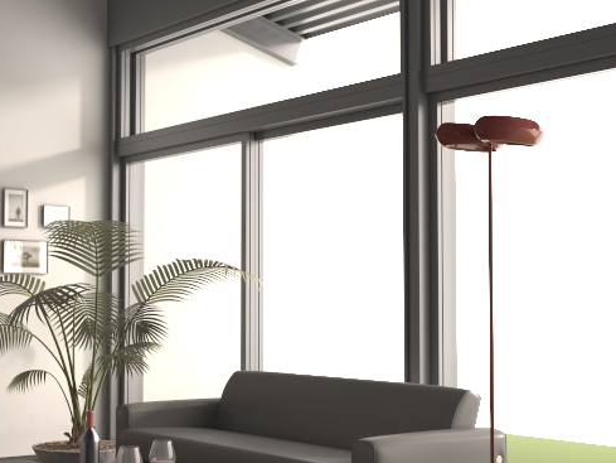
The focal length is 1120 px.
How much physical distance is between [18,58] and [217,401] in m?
3.17

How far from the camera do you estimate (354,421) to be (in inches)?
220

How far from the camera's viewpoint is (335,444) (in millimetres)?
5635

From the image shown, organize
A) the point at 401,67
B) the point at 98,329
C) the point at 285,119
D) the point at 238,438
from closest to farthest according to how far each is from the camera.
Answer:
1. the point at 238,438
2. the point at 401,67
3. the point at 285,119
4. the point at 98,329

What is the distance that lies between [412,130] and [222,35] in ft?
11.9

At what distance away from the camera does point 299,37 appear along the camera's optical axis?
9.71 meters

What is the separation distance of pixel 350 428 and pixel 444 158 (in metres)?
1.52

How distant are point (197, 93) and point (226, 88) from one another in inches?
11.8

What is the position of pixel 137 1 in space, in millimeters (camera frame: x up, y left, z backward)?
(1697, 1259, -8210)

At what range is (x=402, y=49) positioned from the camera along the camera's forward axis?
6101mm

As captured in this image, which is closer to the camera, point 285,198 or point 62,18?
point 62,18

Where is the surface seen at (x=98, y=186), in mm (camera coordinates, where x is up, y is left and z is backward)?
(347, 1596, -8429)

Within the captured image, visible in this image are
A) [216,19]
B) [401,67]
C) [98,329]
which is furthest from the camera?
[98,329]

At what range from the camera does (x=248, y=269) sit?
724 centimetres

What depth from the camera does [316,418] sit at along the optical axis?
5791mm

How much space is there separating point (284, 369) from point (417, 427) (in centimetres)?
432

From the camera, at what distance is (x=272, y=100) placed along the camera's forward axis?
9586 millimetres

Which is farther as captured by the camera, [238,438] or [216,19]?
[216,19]

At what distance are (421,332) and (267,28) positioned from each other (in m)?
4.40

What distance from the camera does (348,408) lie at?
565cm

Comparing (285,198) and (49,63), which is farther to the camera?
(285,198)

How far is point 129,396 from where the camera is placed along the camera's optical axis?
8331 mm

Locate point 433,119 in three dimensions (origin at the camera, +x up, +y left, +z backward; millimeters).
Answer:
(594, -662, -6017)
